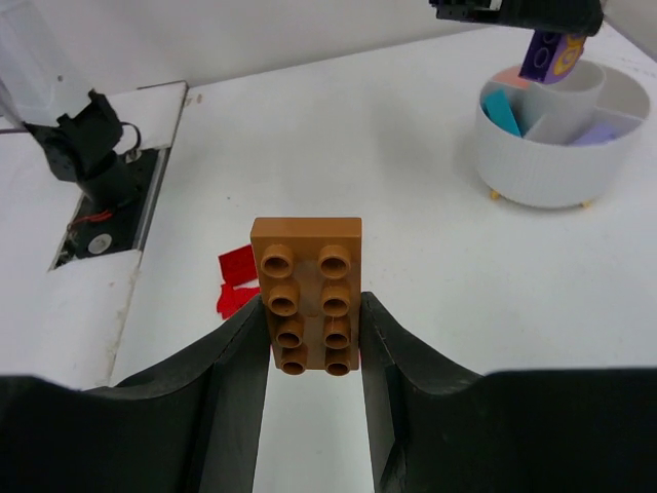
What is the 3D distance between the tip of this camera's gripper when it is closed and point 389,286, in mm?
259

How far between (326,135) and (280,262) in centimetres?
47.7

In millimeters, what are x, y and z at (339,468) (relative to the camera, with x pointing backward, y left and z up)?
(-306, -7, -167)

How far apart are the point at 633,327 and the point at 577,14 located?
24.9cm

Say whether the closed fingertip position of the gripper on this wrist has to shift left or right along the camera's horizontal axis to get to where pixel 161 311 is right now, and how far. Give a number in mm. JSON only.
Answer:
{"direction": "left", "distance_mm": 173}

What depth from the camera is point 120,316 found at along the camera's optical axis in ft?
1.413

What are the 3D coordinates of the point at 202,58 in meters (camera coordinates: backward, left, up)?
(-0.706, 0.224, 0.335)

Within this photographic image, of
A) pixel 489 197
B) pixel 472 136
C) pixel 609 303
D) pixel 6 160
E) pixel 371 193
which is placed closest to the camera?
pixel 609 303

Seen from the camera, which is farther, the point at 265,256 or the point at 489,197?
the point at 489,197

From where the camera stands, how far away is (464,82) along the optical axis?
1.945 feet

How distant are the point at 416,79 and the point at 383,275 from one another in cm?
36.5

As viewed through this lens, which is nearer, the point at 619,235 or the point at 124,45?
the point at 619,235

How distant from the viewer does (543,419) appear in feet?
0.103

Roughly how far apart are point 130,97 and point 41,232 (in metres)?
0.322

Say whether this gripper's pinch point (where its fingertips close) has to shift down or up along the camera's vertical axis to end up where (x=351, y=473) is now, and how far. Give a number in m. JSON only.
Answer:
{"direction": "down", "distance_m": 0.150}

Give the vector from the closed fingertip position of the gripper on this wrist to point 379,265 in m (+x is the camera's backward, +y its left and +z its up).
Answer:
(-0.267, -0.055, 0.003)

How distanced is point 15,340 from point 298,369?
17.19 inches

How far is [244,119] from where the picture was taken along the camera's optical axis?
63.3cm

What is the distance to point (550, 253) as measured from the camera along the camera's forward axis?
391mm

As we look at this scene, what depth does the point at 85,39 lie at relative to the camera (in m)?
0.668

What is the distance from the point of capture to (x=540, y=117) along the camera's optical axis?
374 millimetres

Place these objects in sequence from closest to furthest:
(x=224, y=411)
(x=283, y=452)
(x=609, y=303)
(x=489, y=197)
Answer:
(x=224, y=411) < (x=283, y=452) < (x=609, y=303) < (x=489, y=197)

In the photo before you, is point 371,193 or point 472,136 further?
point 472,136

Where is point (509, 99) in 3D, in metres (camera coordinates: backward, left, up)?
(-0.411, -0.183, 0.153)

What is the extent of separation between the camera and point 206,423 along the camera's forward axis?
0.228 ft

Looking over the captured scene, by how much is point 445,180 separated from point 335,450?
31.6 centimetres

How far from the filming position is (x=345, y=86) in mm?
640
